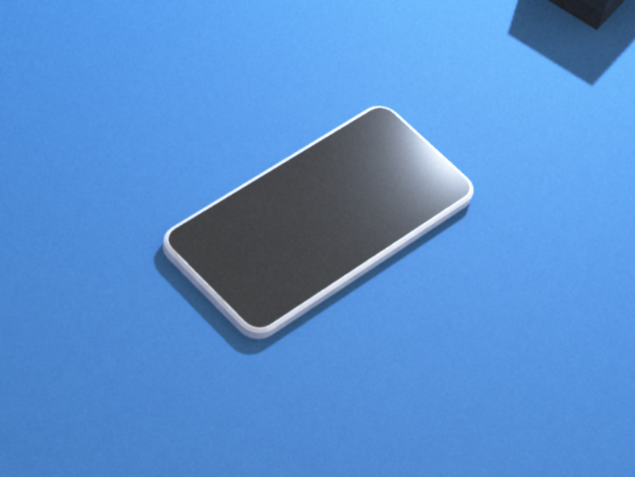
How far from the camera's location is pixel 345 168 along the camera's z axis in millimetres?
1053

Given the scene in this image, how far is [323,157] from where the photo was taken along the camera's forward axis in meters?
1.055

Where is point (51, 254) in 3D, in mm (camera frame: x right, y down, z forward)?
(-130, 8, 1002)

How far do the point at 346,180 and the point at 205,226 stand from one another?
8.1cm

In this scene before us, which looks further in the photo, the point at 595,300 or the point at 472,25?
the point at 472,25

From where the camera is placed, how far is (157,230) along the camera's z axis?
1.020 metres

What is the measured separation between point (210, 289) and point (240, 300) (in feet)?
0.051

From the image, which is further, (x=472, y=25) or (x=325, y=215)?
(x=472, y=25)

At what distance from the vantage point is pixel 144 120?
106.3 cm

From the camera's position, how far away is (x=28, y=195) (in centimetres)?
102.2

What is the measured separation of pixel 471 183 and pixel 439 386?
125mm

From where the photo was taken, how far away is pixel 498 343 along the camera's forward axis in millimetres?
1010

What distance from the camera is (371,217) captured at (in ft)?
3.398

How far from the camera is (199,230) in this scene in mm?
1014

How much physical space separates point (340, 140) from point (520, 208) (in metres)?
0.100

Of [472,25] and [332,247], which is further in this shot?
[472,25]

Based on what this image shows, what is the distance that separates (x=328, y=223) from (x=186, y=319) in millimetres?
91

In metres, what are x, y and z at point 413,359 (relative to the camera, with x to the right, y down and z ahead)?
(0.047, 0.059, 0.996)

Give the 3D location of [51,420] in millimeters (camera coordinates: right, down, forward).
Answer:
(-123, 84, 944)

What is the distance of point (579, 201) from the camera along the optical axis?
3.525 ft

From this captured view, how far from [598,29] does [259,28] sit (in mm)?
193
